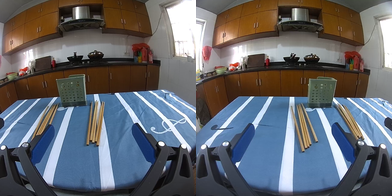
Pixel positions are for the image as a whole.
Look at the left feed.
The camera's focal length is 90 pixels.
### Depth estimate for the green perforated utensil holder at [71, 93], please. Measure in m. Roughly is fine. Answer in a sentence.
The distance between the camera and the green perforated utensil holder at [71, 93] comes out to 0.4 metres.

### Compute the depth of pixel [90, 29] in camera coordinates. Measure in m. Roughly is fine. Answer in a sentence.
The estimated depth of pixel [90, 29] from the camera is 1.7 metres.

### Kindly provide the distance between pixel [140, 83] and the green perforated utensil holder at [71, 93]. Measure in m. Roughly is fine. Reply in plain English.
Straight-line distance, pixel [140, 83] to the green perforated utensil holder at [71, 93]: 1.6 metres.

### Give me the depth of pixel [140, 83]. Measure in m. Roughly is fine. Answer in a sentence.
The camera sees pixel [140, 83] at a depth of 1.7 metres.

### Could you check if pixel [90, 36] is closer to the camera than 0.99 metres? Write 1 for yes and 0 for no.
0

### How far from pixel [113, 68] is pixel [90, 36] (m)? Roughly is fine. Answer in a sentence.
As the crow flies, pixel [90, 36] to pixel [113, 68] is 1.0 metres.

